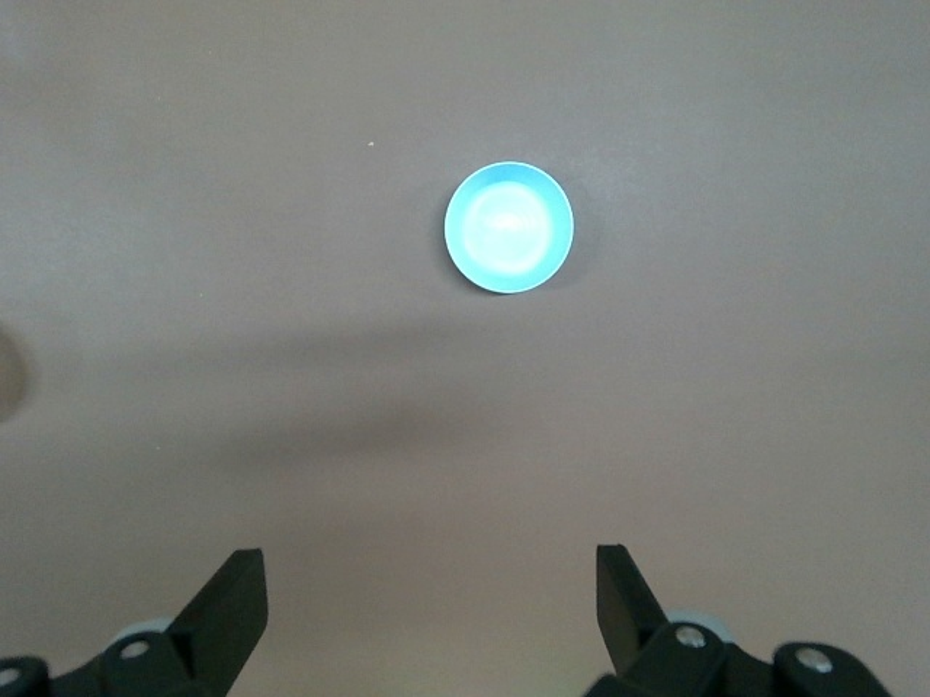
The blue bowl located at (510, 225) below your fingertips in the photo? no
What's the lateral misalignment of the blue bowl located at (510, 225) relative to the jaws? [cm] right: 5.7 centimeters
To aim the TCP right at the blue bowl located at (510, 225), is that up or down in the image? up
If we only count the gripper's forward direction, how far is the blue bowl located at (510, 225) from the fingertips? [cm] about 41.7 centimeters
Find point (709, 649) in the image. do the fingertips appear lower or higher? higher
